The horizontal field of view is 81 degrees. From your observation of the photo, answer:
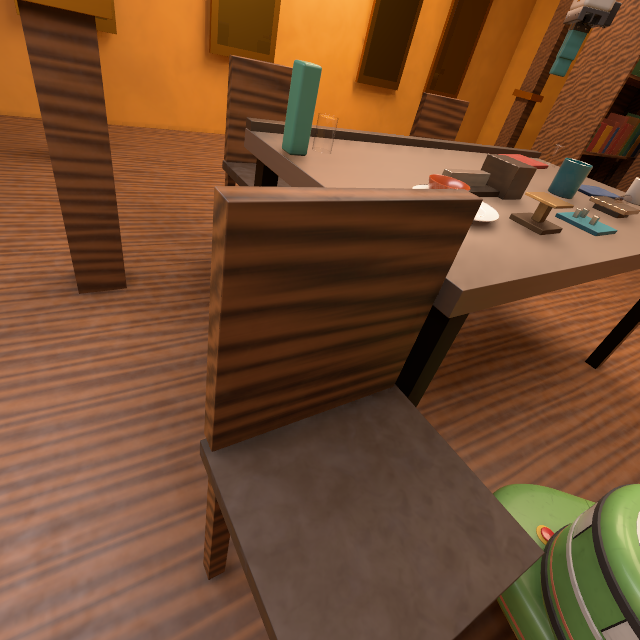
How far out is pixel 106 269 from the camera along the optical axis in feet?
5.067

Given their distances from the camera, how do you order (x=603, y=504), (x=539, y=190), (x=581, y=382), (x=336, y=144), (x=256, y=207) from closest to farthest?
(x=256, y=207) → (x=603, y=504) → (x=336, y=144) → (x=539, y=190) → (x=581, y=382)

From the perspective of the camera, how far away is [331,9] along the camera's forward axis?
149.03 inches

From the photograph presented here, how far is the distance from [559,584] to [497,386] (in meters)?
1.027

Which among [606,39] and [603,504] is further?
[606,39]

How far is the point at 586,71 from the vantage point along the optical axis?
10.759 ft

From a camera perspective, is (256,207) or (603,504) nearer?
(256,207)

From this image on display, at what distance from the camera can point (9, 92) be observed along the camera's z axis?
2.970 metres

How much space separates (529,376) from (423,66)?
4557 millimetres

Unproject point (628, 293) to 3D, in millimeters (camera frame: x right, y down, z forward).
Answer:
(2336, -201, 2839)

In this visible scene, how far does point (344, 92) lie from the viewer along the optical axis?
4.390 m

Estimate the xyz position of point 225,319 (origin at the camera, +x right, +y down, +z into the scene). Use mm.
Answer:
(-112, -1, 446)

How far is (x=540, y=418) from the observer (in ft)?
5.063

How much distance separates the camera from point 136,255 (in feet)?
6.095

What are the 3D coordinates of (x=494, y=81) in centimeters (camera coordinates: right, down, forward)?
(253.9, -347.0, 545.6)

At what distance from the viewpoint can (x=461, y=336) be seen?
1898mm

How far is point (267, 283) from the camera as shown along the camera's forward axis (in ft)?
1.460

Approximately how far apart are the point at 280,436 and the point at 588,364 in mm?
1944

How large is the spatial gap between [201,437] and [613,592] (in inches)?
39.48

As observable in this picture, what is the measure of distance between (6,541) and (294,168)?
1119mm

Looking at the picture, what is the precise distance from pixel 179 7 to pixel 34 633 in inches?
162.54

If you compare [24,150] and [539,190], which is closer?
[539,190]

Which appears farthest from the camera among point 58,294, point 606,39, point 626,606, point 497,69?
point 497,69
